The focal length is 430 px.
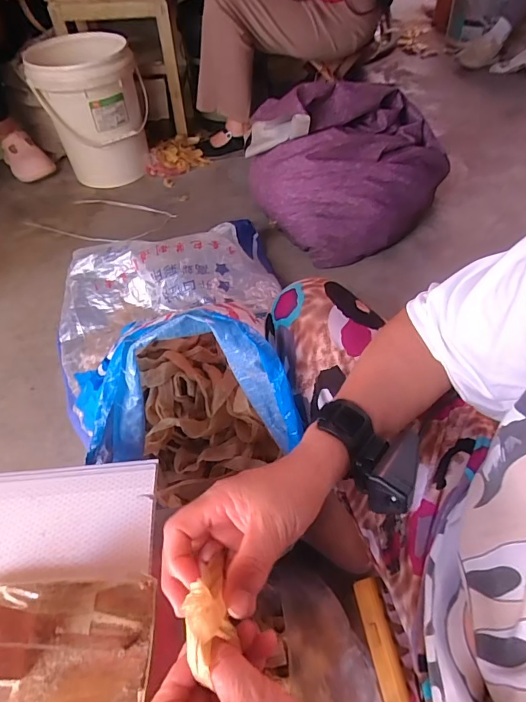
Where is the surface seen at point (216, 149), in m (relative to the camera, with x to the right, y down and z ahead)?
(-0.159, -0.683, 1.479)

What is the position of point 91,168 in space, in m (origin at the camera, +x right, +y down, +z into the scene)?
(-0.526, -0.559, 1.331)

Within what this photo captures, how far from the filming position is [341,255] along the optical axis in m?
1.087

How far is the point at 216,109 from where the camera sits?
4.501ft

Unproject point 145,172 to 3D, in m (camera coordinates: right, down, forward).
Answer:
(-0.380, -0.578, 1.411)

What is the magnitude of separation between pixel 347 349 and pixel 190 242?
0.623 meters

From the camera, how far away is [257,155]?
114.8 cm

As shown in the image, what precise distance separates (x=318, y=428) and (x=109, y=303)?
2.491 ft

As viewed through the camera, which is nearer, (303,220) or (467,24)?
(303,220)

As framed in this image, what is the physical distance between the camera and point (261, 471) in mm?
305

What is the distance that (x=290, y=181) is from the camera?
1.100 meters

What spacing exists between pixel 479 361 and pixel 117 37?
4.910ft

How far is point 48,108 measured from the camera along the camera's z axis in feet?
3.960

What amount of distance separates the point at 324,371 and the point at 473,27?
8.054 ft

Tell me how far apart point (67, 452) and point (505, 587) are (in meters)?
0.740

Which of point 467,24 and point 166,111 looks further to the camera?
point 467,24

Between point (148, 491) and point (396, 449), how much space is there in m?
0.214

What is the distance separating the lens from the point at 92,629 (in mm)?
301

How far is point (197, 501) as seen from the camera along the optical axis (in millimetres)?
290

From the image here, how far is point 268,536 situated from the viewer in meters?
0.275

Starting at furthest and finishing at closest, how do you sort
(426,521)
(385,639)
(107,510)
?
(385,639) > (426,521) > (107,510)

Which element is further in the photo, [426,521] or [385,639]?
[385,639]

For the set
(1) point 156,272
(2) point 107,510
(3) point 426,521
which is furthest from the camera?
(1) point 156,272
